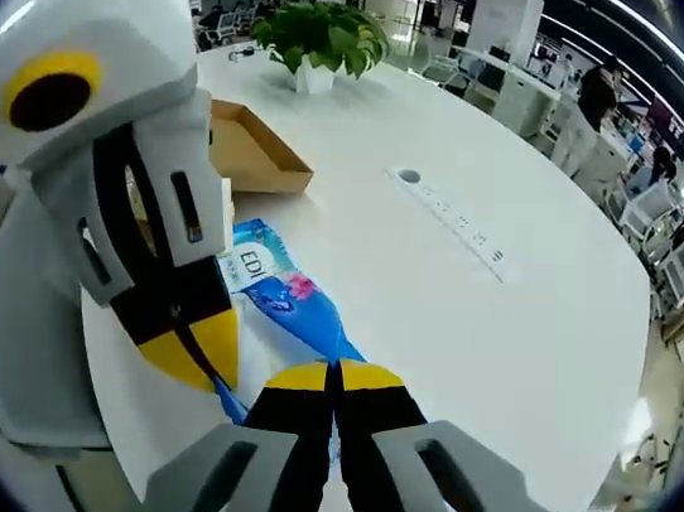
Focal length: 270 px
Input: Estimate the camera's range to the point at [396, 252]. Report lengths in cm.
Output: 35.9 centimeters.
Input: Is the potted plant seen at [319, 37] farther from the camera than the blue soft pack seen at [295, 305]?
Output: Yep.
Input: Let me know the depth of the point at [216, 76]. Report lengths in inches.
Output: 30.6 inches.
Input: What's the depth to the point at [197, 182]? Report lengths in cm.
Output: 8.4 centimeters.
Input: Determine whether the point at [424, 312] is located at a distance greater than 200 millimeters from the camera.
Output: Yep.
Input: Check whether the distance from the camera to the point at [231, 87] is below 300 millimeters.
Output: Nope.
